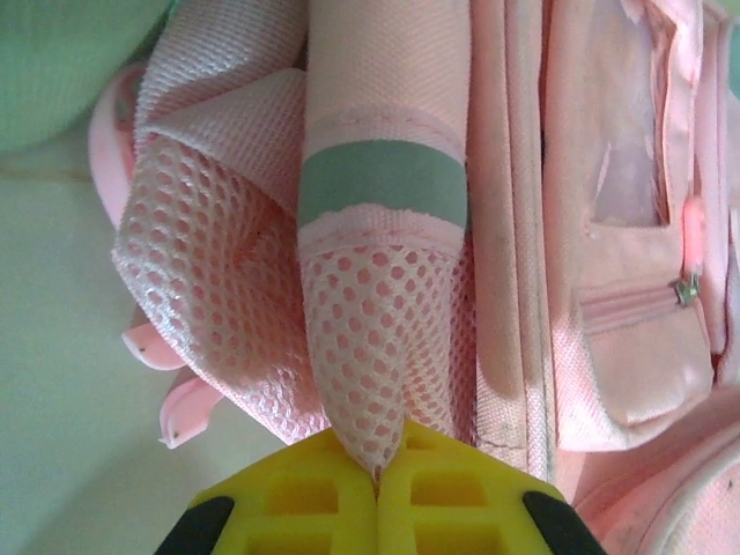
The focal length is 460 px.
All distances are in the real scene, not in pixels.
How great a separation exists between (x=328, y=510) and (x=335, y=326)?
27 mm

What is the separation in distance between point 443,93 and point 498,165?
3.3 cm

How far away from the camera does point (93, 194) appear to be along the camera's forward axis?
0.302 feet

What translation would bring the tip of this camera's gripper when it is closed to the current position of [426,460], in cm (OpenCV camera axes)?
(0.7, -0.5, -2.0)

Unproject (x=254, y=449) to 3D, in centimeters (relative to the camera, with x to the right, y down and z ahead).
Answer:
(-3.0, 4.4, 11.6)

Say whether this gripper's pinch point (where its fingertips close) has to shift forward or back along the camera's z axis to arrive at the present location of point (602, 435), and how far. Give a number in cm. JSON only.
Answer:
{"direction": "forward", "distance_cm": 2.6}

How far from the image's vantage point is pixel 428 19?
7.4 centimetres

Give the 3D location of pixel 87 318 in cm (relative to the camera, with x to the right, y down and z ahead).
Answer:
(-5.8, 0.8, 9.2)

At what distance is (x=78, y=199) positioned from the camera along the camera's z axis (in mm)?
90

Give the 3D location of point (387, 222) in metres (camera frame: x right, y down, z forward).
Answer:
(0.003, -0.008, 0.068)

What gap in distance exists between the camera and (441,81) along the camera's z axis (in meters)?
0.075

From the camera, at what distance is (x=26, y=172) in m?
0.084

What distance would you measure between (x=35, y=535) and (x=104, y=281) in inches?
1.97

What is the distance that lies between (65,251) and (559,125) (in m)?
0.125

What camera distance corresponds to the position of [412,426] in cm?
8.5

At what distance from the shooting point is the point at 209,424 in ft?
0.355

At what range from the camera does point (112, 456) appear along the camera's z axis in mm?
95

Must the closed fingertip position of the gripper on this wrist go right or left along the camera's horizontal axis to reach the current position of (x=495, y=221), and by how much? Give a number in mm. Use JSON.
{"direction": "right", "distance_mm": 27}

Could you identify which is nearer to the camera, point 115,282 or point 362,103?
point 362,103

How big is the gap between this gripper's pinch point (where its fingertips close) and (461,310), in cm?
3.5

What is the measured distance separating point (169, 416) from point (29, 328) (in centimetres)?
3.3

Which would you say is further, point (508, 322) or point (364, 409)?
point (508, 322)

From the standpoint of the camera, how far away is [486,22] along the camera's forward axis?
10.2 cm
